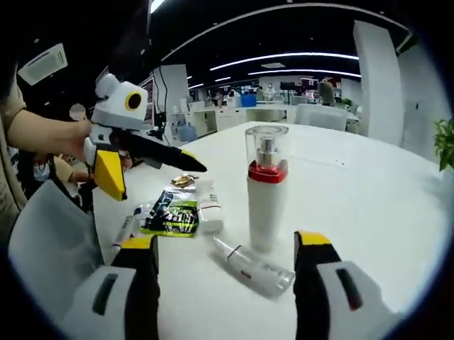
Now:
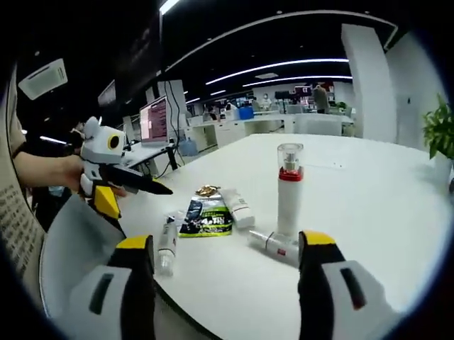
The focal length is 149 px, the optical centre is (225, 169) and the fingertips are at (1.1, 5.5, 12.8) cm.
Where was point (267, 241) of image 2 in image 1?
[230, 255]
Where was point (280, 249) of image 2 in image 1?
[244, 271]
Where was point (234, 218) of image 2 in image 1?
[199, 218]
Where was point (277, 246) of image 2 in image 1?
[241, 265]
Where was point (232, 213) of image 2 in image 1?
[198, 211]
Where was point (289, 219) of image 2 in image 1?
[264, 231]
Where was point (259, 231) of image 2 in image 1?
[224, 240]
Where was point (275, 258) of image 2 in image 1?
[238, 278]
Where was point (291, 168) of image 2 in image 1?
[267, 162]
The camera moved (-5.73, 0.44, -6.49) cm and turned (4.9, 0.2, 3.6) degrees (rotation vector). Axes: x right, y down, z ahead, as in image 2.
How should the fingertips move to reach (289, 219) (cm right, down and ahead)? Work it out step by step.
In image 1: (264, 231)
Lens distortion: large, but it has little effect on this depth
Without the rotation = (264, 231) rotated by (-4.9, -0.2, -3.6) degrees = (269, 244)
Parallax in y = 244 - 219 = 25 px
Pixels from centre = 244 - 169 = 75 px
Depth = (focal length * move down - pixels from centre * move ahead) / parallax = (149 * 0.44 - 75 * (-6.49)) / 25 = (65.56 - (-486.75)) / 25 = 552.31 / 25 = 22.1 cm
Right of the camera ~ 10.5 cm
Down from the camera ~ 8.3 cm
Offset = (right, down, depth) - fingertips = (10.5, 8.3, 22.1) - (1.1, 5.5, 12.8) = (9.4, 2.8, 9.3) cm
Between the fingers? no
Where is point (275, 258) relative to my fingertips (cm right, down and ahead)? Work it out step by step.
In image 1: (238, 278)
Lens distortion: too large to triangulate
Depth ~ 20.7 cm
Right of the camera ~ 8.3 cm
Down from the camera ~ 14.8 cm
Offset = (right, down, depth) - fingertips = (8.3, 14.8, 20.7) - (1.1, 5.5, 12.8) = (7.2, 9.3, 7.9) cm
Between the fingers? no
